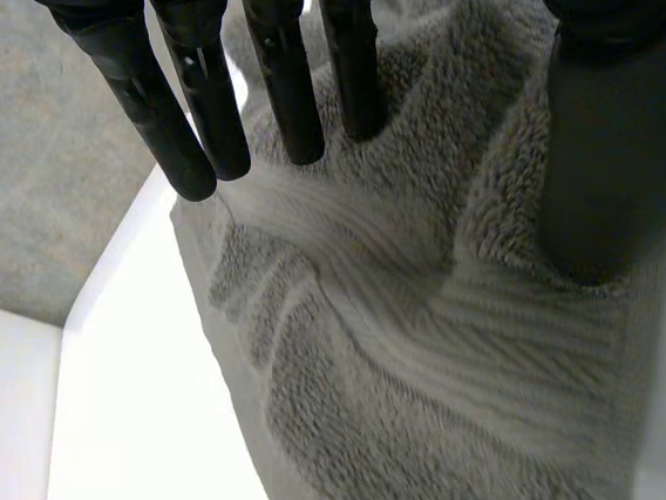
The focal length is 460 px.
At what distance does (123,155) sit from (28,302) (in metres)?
0.239

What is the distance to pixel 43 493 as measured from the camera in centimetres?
38.6

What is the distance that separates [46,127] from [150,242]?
26.2cm

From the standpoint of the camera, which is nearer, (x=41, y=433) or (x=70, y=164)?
(x=41, y=433)

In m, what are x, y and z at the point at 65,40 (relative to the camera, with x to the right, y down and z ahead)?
(-0.329, -0.257, 0.570)

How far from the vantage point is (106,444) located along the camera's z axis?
1.077ft

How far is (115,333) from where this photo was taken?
0.424 meters

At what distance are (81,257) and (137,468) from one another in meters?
0.463

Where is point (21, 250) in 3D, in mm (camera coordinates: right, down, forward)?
(-411, 1, 617)

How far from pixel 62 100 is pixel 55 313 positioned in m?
0.292

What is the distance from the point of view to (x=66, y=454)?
39.1cm

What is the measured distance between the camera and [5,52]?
54.9 cm

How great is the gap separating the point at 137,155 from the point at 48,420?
1.151 feet

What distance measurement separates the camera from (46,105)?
58.2 centimetres

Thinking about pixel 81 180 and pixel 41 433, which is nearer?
pixel 41 433

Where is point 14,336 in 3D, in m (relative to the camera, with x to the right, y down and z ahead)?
(-0.391, 0.106, 0.575)

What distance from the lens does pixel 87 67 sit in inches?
23.16

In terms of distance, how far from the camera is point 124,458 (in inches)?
11.56

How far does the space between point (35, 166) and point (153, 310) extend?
0.366 meters

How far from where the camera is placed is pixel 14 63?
0.556 m
